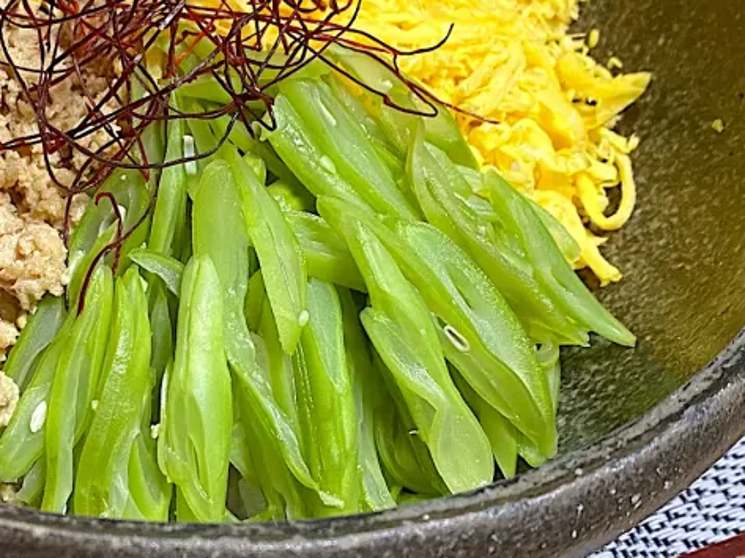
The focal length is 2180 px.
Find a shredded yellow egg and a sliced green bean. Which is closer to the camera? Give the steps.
Shredded yellow egg: pixel (474, 19), depth: about 34.2 cm
Sliced green bean: pixel (199, 398), depth: about 29.1 cm
Compare the depths: 29.1 < 34.2
Answer: sliced green bean
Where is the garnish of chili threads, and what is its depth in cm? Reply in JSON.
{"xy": [159, 7], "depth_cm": 33.0}
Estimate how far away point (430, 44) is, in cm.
33.7
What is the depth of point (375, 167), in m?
0.321
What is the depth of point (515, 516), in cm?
26.0
